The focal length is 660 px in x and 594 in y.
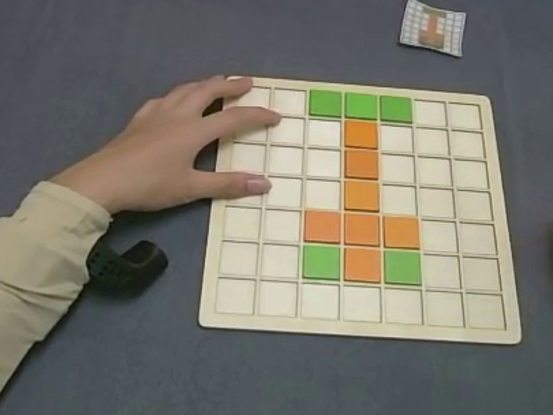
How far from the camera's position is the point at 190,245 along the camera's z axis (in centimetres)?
47.8

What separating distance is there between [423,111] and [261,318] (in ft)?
0.741

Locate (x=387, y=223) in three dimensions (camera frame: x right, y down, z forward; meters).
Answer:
(0.082, 0.013, 0.493)

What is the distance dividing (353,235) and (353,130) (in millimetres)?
97

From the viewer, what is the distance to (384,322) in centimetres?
46.6

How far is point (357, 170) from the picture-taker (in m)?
0.509

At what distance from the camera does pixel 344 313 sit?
467 mm

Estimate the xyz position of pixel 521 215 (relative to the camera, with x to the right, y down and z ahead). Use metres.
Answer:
(0.186, 0.007, 0.503)

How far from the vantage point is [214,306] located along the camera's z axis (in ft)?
1.515

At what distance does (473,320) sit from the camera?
46.9cm

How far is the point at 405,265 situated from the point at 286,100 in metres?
0.172

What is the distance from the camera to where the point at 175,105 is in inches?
19.46

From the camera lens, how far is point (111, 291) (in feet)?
1.506

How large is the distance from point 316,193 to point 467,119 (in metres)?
0.147

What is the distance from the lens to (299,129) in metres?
0.520

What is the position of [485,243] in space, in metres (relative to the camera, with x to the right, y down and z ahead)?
(0.154, 0.029, 0.492)

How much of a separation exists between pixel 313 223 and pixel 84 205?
16.4 cm

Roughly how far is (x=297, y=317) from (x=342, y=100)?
0.195 metres
